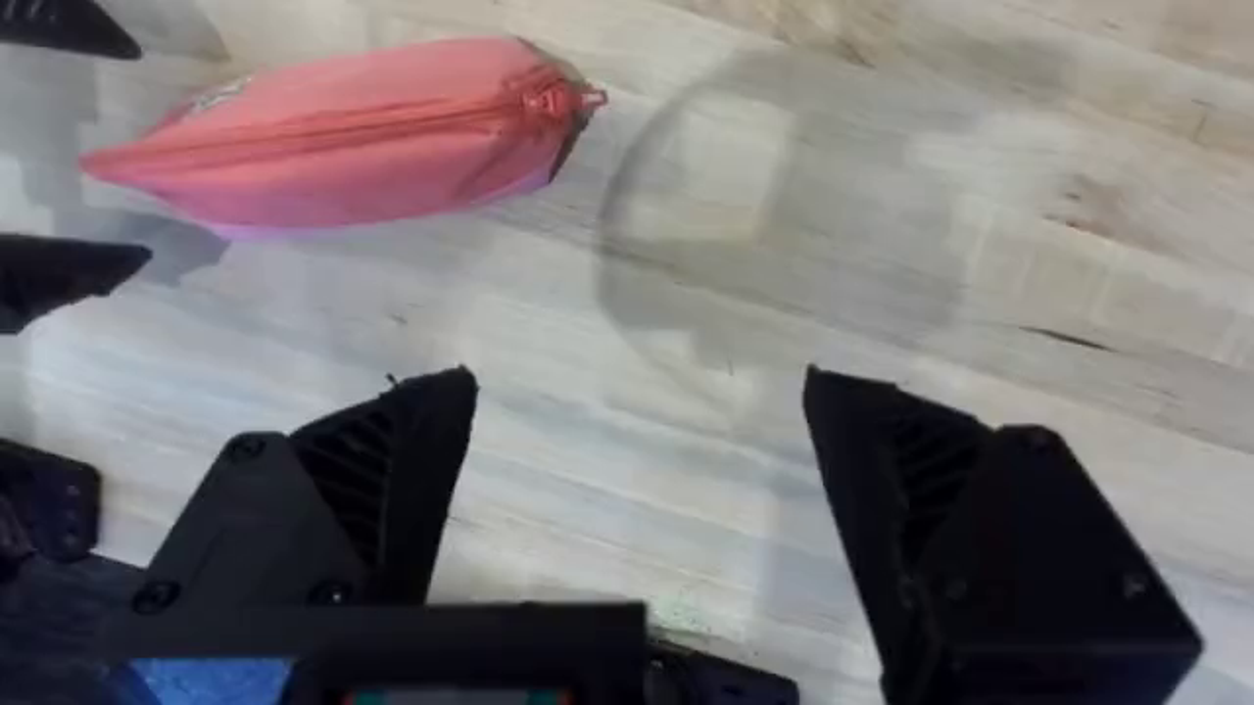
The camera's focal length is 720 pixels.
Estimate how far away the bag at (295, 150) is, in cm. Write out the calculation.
Real size ≈ 23.9 cm
Edges: (112, 182), (604, 97)
Apparent size = √((604 − 112)² + (182 − 97)²) = 499 px
Depth = focal length × real size / apparent size = 720 × 23.9 / 499 = 34.5 cm
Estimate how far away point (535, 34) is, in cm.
38.1
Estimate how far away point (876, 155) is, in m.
0.39
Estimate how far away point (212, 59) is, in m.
0.40
